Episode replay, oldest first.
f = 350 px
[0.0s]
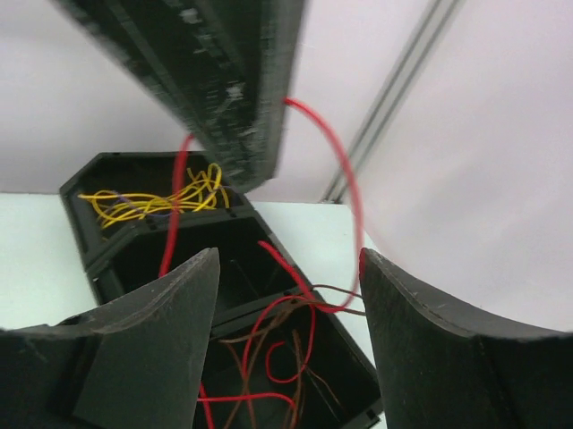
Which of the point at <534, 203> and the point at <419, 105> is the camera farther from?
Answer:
the point at <419, 105>
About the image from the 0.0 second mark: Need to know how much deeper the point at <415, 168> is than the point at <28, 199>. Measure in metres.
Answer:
0.145 meters
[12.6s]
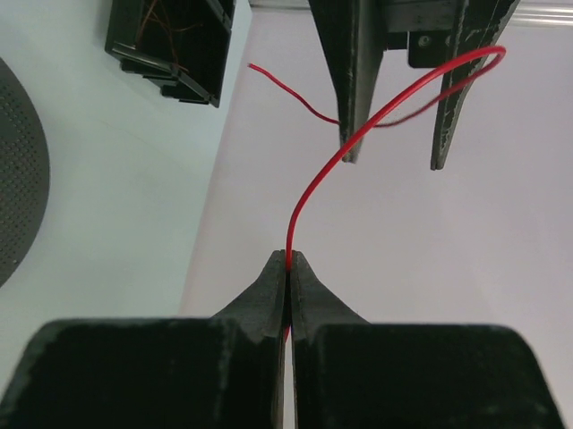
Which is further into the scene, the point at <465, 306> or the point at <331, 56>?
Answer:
the point at <465, 306>
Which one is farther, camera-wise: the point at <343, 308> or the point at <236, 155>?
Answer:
the point at <236, 155>
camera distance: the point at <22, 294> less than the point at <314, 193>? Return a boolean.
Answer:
true
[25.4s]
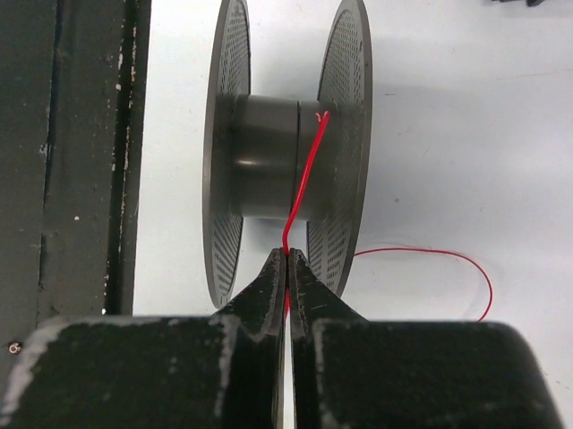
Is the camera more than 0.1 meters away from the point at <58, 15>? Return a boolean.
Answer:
true
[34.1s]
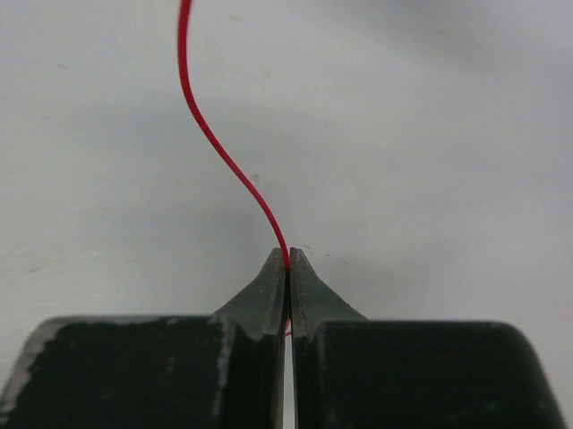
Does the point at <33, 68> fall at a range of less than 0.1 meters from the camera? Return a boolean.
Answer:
false
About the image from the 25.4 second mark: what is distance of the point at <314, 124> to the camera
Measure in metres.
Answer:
0.208 meters
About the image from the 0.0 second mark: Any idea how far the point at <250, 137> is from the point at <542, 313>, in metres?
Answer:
0.436 meters
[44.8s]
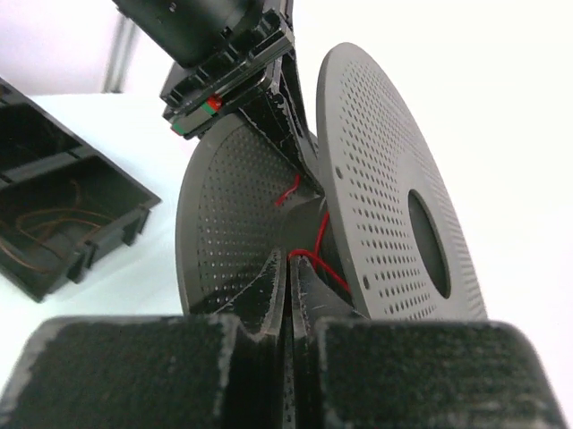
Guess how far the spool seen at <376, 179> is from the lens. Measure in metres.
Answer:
0.134 meters
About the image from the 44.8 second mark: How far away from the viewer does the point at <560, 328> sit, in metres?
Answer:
0.489 meters
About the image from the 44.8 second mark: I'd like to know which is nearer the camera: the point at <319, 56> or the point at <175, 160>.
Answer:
the point at <319, 56>
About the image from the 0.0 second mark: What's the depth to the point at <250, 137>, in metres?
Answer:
0.104 meters
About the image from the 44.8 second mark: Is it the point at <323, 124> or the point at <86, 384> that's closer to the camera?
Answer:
the point at <86, 384>
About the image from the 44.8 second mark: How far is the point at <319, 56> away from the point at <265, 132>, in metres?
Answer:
0.410 meters
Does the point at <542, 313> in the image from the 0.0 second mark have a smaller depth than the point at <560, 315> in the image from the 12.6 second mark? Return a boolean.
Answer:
true
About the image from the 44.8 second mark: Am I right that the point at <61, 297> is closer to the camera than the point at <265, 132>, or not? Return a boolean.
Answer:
false
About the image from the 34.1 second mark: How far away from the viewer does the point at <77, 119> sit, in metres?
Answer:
0.181 meters
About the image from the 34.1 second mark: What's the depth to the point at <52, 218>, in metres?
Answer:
0.172 meters
